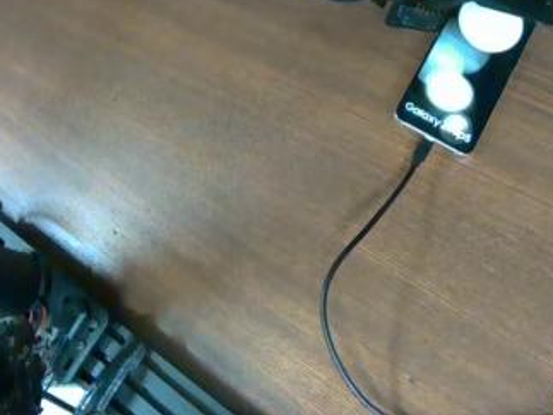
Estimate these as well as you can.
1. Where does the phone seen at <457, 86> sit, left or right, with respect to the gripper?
Right
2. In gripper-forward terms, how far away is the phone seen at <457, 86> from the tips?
About 38.3 cm
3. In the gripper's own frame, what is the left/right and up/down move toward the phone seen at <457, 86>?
Right by 12.3 cm, then down by 7.8 cm
